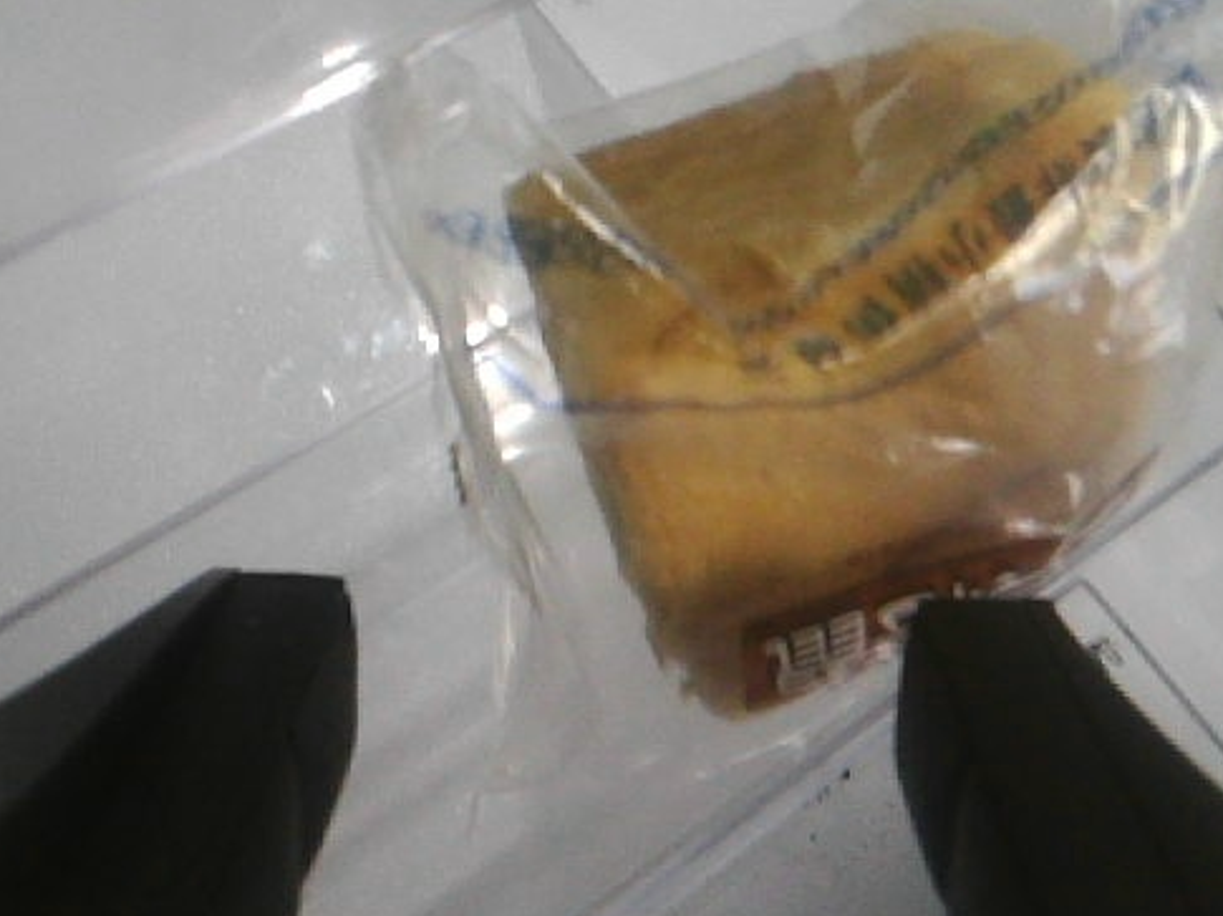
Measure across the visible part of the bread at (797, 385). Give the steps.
Actual size: about 7.1 cm
Opposite edges: (587, 458), (1104, 280)
Size in pixels = sqrt((1104 - 587)^2 + (458 - 280)^2) = 547 px
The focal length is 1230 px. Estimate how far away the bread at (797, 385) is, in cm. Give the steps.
Distance from the camera = focal length * actual size / size in pixels = 1230 * 7.1 / 547 = 16.0 cm
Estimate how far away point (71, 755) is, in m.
0.080
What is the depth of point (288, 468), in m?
0.311
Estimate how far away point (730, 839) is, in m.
0.282
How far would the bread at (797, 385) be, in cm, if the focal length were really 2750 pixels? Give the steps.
Distance from the camera = focal length * actual size / size in pixels = 2750 * 7.1 / 547 = 35.7 cm
